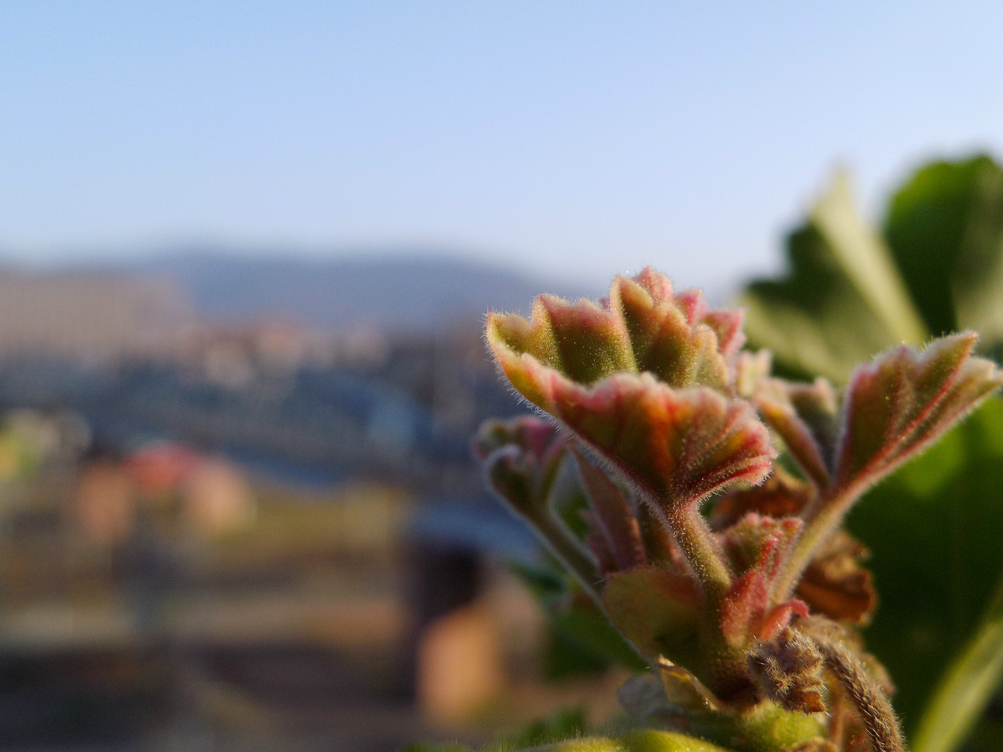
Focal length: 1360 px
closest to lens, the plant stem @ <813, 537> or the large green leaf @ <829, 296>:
The plant stem.
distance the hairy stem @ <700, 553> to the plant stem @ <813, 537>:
1.2 cm.
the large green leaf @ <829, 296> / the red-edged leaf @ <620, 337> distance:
7.1 cm.
